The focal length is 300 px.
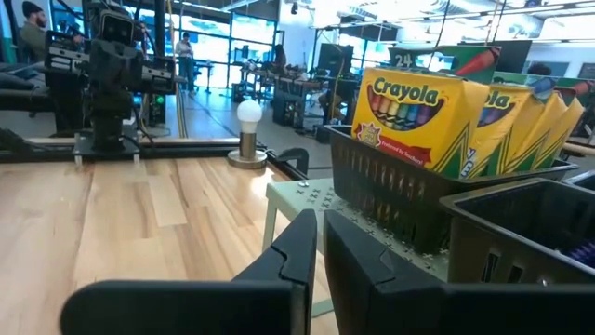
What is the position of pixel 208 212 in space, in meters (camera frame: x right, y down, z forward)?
(-0.142, 0.072, 0.496)

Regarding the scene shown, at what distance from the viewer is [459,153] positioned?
6.46 inches

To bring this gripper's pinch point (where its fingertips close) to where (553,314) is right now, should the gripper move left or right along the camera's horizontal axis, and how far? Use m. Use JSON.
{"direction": "right", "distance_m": 0.020}

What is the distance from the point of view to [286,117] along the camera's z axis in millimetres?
4979

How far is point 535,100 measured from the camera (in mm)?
190

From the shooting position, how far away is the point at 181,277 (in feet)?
1.129

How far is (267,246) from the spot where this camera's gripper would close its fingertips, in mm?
159

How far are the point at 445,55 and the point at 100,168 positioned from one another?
64.3 cm

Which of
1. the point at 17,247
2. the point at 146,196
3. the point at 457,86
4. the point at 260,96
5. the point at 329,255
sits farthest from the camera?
the point at 260,96

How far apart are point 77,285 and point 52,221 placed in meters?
0.153

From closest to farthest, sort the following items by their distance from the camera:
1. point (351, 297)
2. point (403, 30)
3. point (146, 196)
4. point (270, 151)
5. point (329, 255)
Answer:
point (351, 297) < point (329, 255) < point (146, 196) < point (270, 151) < point (403, 30)

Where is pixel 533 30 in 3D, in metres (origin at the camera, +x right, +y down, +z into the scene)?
(3.198, -1.861, 3.983)

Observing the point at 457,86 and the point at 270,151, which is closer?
the point at 457,86

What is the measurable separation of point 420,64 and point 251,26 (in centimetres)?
510.0

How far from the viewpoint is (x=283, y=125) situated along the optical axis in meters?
5.087

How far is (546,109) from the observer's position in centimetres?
19.5

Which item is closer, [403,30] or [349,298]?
[349,298]

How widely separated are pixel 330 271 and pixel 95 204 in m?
0.501

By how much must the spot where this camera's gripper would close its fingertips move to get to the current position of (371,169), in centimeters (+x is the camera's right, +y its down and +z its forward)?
(3.8, -1.8, 8.3)

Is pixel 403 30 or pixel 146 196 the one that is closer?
pixel 146 196

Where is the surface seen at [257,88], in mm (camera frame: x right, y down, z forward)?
(-628, -1336, 5005)

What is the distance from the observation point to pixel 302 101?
15.672 ft

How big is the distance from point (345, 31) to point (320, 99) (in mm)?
1114

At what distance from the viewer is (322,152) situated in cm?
400.6

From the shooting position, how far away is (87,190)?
0.509m

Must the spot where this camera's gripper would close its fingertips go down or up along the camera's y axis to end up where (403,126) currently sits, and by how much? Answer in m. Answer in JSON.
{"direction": "up", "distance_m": 0.044}

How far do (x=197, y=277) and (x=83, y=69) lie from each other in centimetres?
39.1
